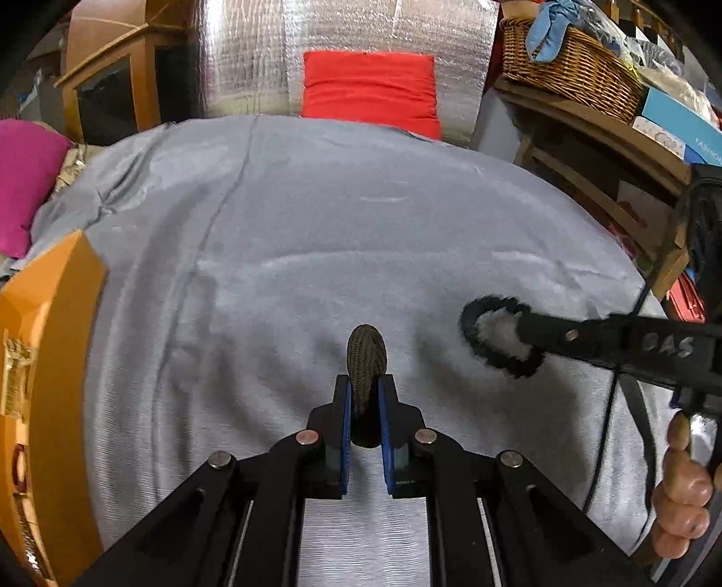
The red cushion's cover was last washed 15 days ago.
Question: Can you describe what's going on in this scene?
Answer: A broad surface draped in grey cloth fills the middle of the view, with a gripper in front holding a dark, ribbed, rounded object. At the right, a hand is working another black gripper beside a fuzzy black ring. Around the edges are an orange box, a magenta cushion, a red cushion and a wicker basket on a wooden stand.

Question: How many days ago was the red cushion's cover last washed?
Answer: It was last washed 15 days ago.

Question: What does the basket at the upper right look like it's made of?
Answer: It seems to be made of woven wicker.

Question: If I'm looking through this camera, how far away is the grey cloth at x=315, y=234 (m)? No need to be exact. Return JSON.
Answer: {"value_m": 0.28}

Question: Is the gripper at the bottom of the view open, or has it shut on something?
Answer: Closed on an object

